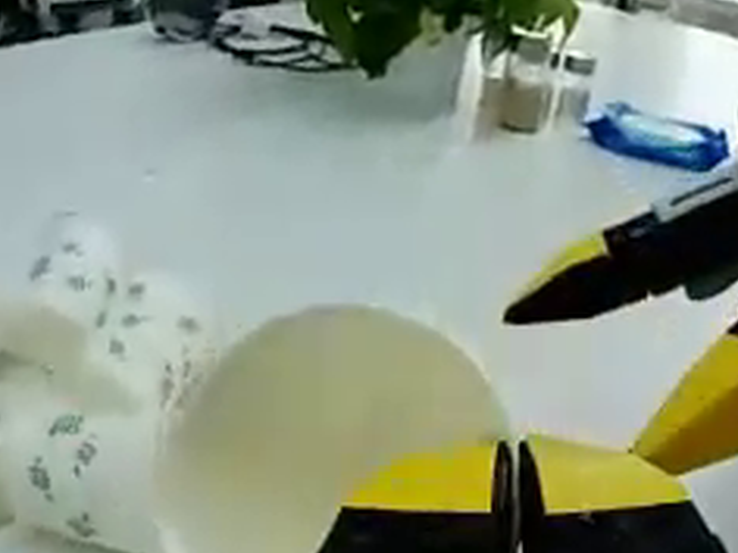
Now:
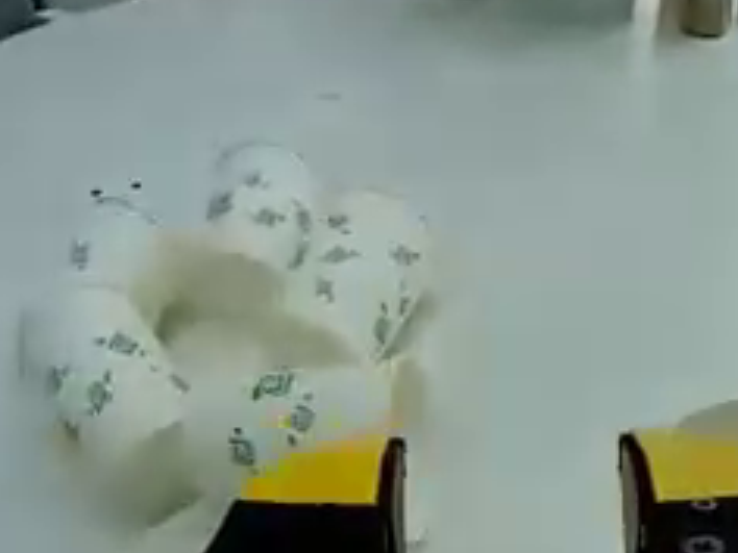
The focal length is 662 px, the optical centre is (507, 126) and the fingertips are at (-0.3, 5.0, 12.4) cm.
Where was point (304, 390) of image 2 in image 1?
[90, 430]
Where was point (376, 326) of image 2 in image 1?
[162, 383]
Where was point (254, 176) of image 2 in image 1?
[71, 244]
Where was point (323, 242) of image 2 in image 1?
[121, 308]
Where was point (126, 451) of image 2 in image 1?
out of view
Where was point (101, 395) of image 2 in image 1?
out of view
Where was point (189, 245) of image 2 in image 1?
[12, 300]
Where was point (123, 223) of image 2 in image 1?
out of view
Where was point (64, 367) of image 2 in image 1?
out of view
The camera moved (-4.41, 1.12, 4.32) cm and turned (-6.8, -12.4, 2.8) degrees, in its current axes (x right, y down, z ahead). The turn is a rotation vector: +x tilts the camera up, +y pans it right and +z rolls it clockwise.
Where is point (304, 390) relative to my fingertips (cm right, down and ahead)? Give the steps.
In image 1: (90, 430)
Lens distortion: too large to triangulate
Estimated depth ≈ 21.3 cm
Right of the camera ≈ -7.2 cm
Down from the camera ≈ 9.4 cm
Offset = (right, down, depth) − fingertips = (-7.2, 9.4, 21.3) − (-0.3, 5.0, 12.4) = (-6.9, 4.4, 8.9) cm
Is that point where the fingertips would close? no
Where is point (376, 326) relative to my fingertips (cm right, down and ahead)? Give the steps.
In image 1: (162, 383)
Lens distortion: too large to triangulate
Estimated depth ≈ 28.0 cm
Right of the camera ≈ -5.8 cm
Down from the camera ≈ 8.9 cm
Offset = (right, down, depth) − fingertips = (-5.8, 8.9, 28.0) − (-0.3, 5.0, 12.4) = (-5.5, 3.9, 15.6) cm
Is that point where the fingertips would close? no
